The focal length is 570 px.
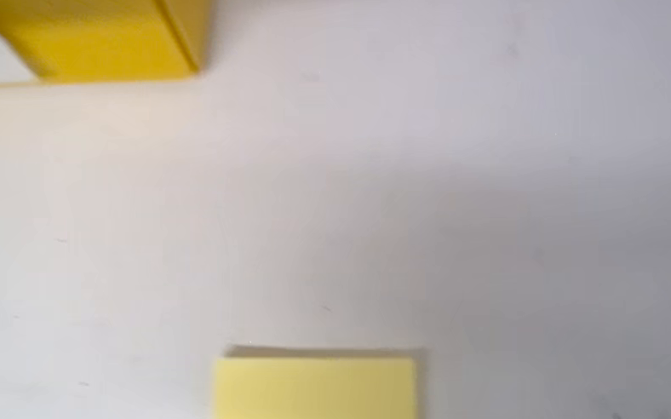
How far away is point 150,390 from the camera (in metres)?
0.22

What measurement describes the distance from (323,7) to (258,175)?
78 mm

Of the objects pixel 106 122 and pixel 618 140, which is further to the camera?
pixel 106 122

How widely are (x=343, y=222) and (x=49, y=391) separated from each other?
0.14 metres

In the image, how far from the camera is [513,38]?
0.26m

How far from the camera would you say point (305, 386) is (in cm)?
21.8

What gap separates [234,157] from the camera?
25.3cm

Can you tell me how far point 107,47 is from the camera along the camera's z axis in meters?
0.25

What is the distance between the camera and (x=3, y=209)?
0.25m

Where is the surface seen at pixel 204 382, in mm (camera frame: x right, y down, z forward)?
(-54, 66, 221)

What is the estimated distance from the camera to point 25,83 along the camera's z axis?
0.895ft

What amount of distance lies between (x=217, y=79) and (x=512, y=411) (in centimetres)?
17.7

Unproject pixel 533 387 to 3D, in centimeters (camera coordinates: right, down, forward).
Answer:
(6.7, 6.0, 21.3)

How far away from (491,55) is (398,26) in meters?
0.04

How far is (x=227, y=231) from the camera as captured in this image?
0.24m

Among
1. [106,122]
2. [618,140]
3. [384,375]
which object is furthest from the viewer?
[106,122]

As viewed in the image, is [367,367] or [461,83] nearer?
[367,367]

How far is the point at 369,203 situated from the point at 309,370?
6.7 centimetres

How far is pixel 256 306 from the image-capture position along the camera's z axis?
0.23 meters

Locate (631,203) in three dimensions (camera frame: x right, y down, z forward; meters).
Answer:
(0.102, 0.001, 0.233)

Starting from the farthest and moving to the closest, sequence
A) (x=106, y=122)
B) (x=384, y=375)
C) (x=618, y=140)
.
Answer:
(x=106, y=122) > (x=618, y=140) > (x=384, y=375)

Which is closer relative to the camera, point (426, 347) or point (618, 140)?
point (426, 347)

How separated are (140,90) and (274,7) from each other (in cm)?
7.1
